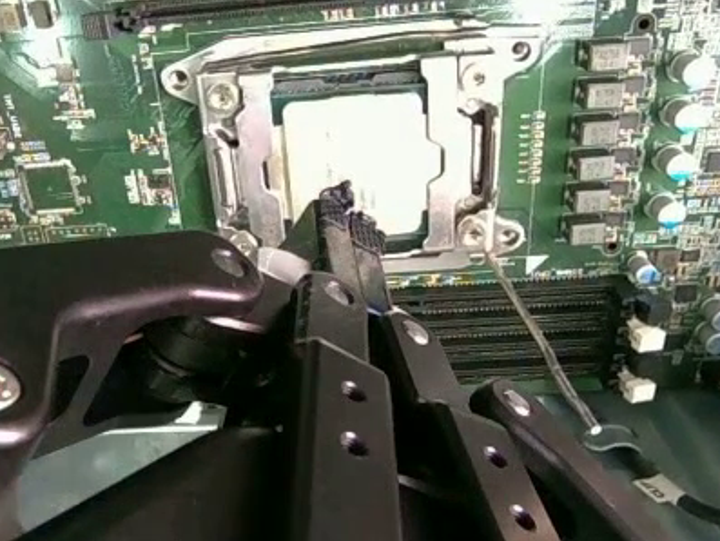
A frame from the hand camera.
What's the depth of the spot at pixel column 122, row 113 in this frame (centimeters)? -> 20.2
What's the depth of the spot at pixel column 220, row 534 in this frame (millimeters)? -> 71
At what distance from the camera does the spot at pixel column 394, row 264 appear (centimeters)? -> 22.8
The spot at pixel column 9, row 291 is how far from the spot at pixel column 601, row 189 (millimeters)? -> 176
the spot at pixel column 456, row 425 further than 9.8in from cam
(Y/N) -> N
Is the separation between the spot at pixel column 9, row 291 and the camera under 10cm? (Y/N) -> Y
